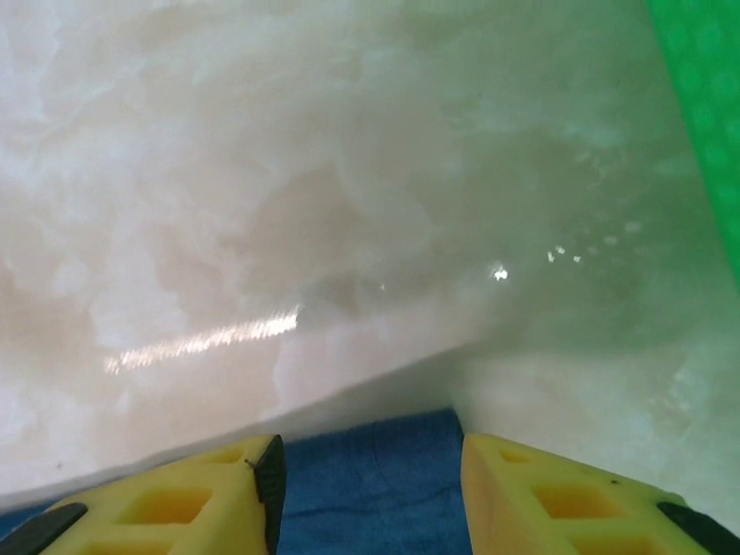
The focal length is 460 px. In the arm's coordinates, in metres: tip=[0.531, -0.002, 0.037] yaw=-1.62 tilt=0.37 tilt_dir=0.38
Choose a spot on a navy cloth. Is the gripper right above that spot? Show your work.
Navy cloth: pixel (374, 488)
Spot straight below the gripper: (387, 407)
Gap right in the image ≈ -0.003 m
Gap up in the image ≈ -0.022 m
Image right, in the arm's axes = (cos(yaw), sin(yaw)) = (cos(-1.62), sin(-1.62)) = (-0.049, -0.999)
Image up, in the arm's axes = (-sin(yaw), cos(yaw)) = (0.999, -0.049)
Move = gap right × image right + gap up × image up = -0.003 × (-0.049, -0.999) + (-0.022) × (0.999, -0.049) = (-0.022, 0.004) m
New position = tip + move = (0.531, -0.002) + (-0.022, 0.004) = (0.509, 0.002) m
Distance to move = √((-0.022)² + 0.004²) = 0.022 m
Lined up (within 0.02 m)? 0.022 ≥ 0.02, so no
